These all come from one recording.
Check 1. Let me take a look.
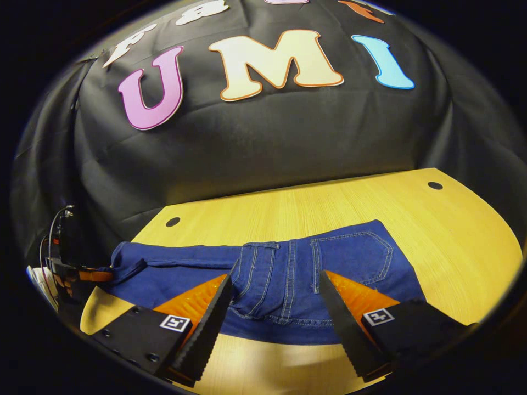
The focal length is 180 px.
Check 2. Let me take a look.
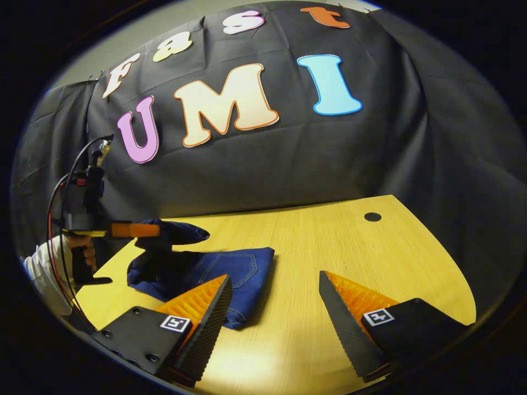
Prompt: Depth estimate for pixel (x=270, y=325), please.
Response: 230 mm

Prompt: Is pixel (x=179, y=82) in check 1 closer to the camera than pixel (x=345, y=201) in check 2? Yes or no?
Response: Yes

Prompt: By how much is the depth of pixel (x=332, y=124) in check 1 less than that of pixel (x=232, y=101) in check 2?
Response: 82 mm

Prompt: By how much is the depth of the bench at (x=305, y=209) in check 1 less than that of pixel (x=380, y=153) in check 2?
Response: 66 mm

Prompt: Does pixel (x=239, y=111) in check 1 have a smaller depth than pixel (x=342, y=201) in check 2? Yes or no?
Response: Yes

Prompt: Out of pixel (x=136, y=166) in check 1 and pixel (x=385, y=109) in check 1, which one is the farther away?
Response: Pixel (x=136, y=166) in check 1

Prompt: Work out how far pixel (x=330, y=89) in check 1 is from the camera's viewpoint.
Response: 383 mm

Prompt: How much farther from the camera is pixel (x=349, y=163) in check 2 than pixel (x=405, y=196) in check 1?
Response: 172 mm

